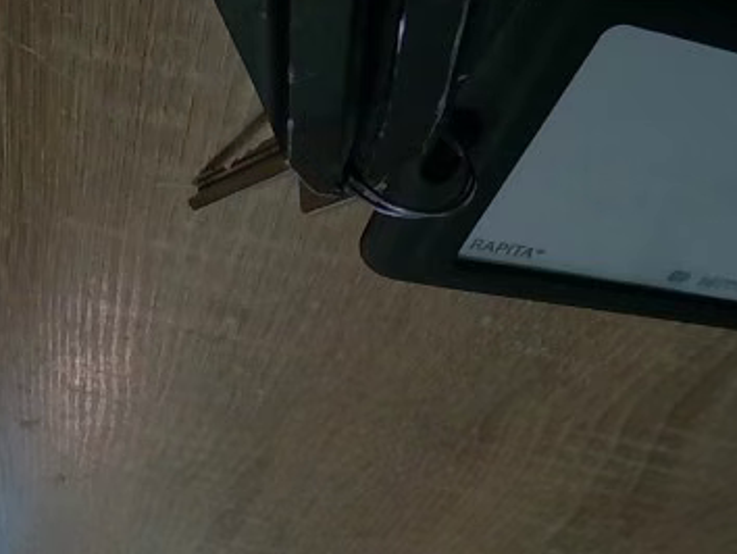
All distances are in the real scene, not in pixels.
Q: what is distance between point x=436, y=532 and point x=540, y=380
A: I'd say 87 millimeters.
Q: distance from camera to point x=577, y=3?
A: That's 118 millimeters.
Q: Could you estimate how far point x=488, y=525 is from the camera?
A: The camera is 260 millimeters from point x=488, y=525.
